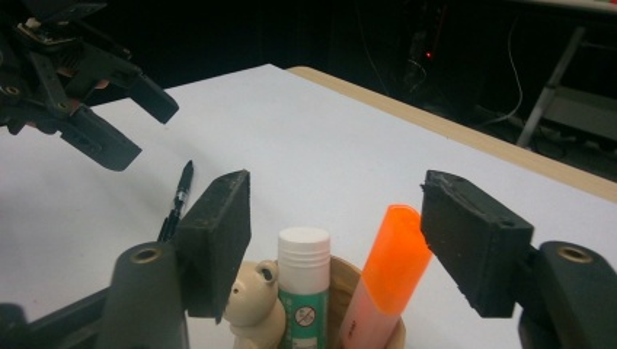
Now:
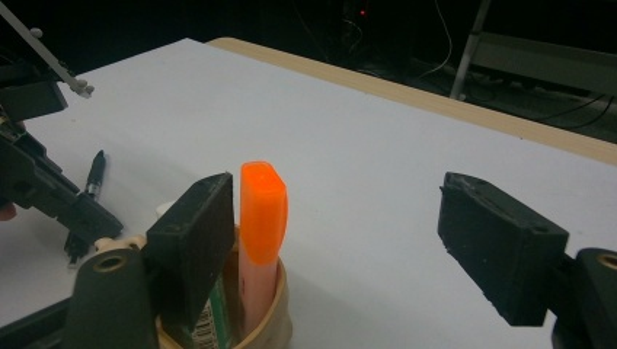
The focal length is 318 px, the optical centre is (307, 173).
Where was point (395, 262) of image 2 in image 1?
[488, 328]
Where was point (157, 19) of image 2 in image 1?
[235, 43]
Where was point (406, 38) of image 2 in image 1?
[473, 84]
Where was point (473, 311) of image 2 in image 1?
out of view
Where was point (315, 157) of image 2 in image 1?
[396, 197]
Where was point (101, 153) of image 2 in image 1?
[190, 163]
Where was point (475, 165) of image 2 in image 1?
[574, 232]
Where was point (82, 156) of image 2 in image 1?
[174, 163]
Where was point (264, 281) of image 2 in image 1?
[381, 331]
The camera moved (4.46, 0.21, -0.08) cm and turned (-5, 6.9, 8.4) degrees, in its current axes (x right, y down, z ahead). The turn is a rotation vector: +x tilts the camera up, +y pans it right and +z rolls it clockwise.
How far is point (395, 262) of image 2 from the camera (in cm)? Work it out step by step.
Same point in image 1: (488, 328)
Lens distortion: small
Without the rotation = (488, 328) rotated by (5, -6.9, -8.4) degrees = (452, 265)
Parallax in x = 452 - 395 = 57 px
Pixels from centre = 452 - 307 = 145 px
Depth = (focal length · move right - pixels from centre · move ahead) / parallax = (318 · 4.46 - 145 · (-0.08)) / 57 = (1418.28 - (-11.6)) / 57 = 1429.88 / 57 = 25.1 cm
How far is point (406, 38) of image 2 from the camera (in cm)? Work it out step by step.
Same point in image 1: (473, 84)
Lens distortion: small
Without the rotation = (473, 84) rotated by (5, -6.9, -8.4) degrees = (415, 38)
Parallax in x = 415 - 406 = 9 px, too small to triangulate
Depth ≈ 146.9 cm
